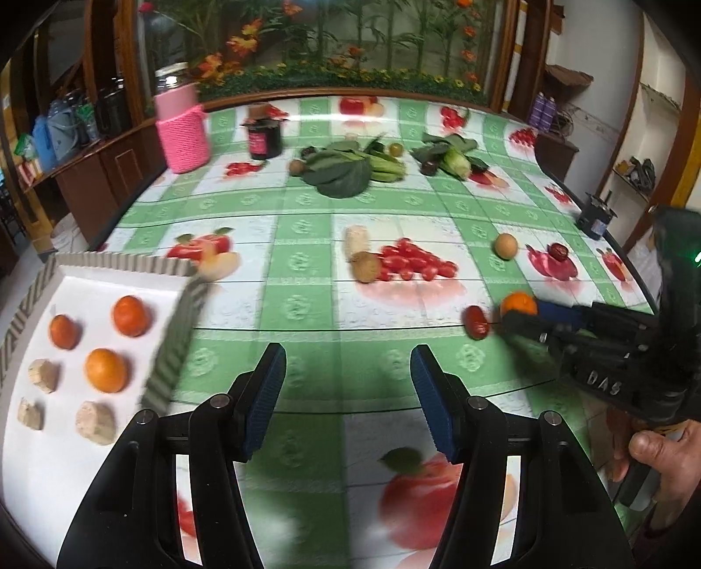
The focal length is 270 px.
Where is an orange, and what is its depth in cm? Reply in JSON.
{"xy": [519, 303], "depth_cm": 16.9}
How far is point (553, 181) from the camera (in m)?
0.44
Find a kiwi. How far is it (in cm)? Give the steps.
Position in the image: (367, 266)
Endpoints: (349, 267), (382, 267)
Apparent size = 382 − 349 = 33 px
Real size ≈ 2.5 cm
Depth = focal length × real size / apparent size = 270 × 2.5 / 33 = 20.5 cm
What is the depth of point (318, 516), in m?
0.11
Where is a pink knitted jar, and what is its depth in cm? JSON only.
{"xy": [182, 127], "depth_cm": 29.8}
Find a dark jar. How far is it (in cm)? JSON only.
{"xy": [264, 137], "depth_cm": 34.7}
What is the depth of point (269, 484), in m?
0.12
